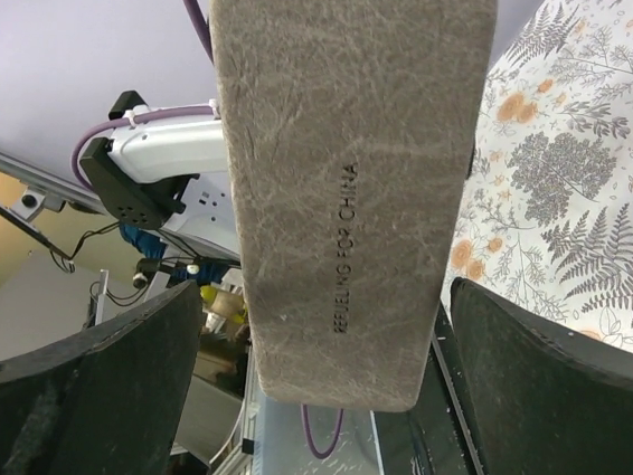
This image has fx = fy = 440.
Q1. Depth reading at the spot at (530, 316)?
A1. The photo places the spot at (530, 316) at a depth of 10.2 cm.

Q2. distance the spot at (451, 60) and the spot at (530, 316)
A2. The estimated distance from the spot at (530, 316) to the spot at (451, 60) is 6.2 cm.

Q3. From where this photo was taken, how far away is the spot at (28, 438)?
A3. From where the picture was taken, the spot at (28, 438) is about 6.4 cm away.

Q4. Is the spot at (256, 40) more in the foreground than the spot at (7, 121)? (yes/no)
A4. yes

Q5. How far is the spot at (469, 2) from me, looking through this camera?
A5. Relative to the camera, the spot at (469, 2) sits at a depth of 8.9 cm.

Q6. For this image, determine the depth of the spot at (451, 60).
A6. The camera sees the spot at (451, 60) at a depth of 9.6 cm.

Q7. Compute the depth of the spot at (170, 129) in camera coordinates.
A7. The distance between the lens and the spot at (170, 129) is 38.5 cm.

